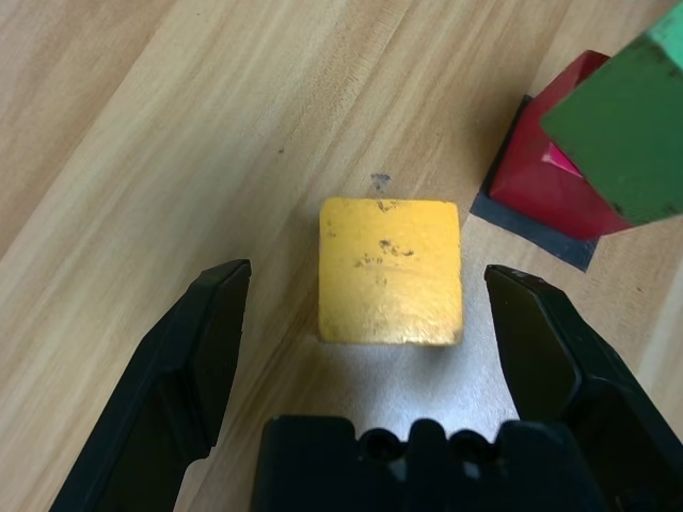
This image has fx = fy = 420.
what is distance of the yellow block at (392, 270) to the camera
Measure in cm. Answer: 11.2 centimetres
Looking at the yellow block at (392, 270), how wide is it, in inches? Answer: 1.5 inches
